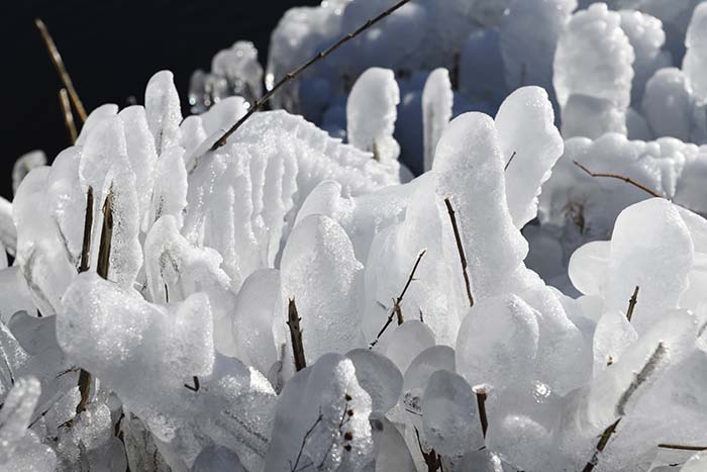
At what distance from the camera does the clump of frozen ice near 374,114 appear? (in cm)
157.8 cm

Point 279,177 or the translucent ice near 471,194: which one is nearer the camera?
the translucent ice near 471,194

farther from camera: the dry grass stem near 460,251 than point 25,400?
yes

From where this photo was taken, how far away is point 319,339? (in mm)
1018 mm

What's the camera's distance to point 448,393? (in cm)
96.3 cm

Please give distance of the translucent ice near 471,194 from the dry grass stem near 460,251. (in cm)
3.8 cm

